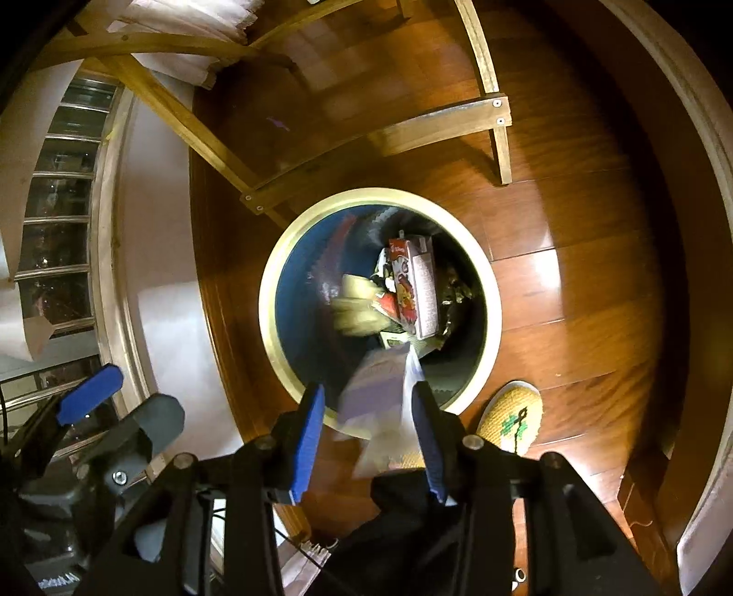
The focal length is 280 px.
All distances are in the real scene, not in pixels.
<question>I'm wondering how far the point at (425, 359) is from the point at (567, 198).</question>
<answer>The distance from the point at (567, 198) to the point at (425, 359) is 36.8 cm.</answer>
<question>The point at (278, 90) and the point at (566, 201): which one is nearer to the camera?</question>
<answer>Between the point at (566, 201) and the point at (278, 90), the nearer to the camera turns out to be the point at (566, 201).</answer>
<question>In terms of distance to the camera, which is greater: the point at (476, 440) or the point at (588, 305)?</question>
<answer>Between the point at (476, 440) and the point at (588, 305), the object deeper in the scene is the point at (588, 305).</answer>
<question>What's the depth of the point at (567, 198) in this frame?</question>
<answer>From where the picture was taken, the point at (567, 198) is about 35.4 cm away.</answer>
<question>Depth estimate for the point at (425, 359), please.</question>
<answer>The distance between the lens and the point at (425, 359) is 43.3 cm.</answer>
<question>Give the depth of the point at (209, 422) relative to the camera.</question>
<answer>Measured from the camera, the point at (209, 422) is 53.0 cm away.</answer>
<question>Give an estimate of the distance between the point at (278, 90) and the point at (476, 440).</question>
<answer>The distance from the point at (278, 90) to the point at (476, 440) is 80.6 cm.</answer>
